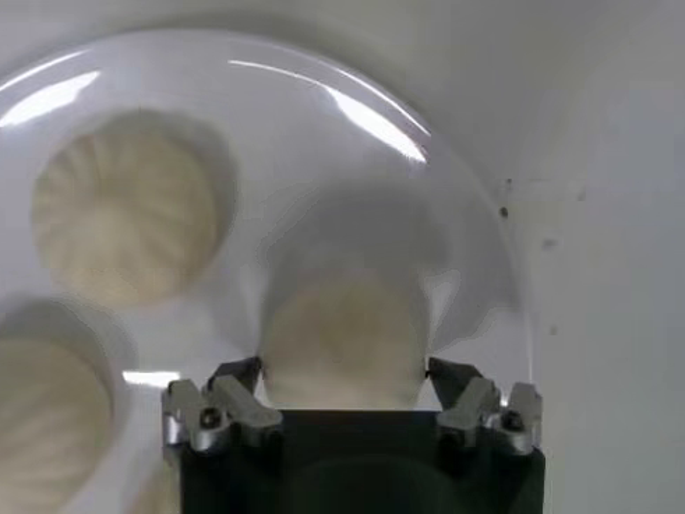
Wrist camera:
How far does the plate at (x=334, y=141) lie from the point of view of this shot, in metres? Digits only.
0.221
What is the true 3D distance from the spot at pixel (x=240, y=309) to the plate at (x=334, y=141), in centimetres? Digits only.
9.5
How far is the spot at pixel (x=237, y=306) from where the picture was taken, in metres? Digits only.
0.228
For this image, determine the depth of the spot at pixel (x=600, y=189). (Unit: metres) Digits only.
0.260
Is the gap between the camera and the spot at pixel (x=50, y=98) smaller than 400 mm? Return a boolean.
True
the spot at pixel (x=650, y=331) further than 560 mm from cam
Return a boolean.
False
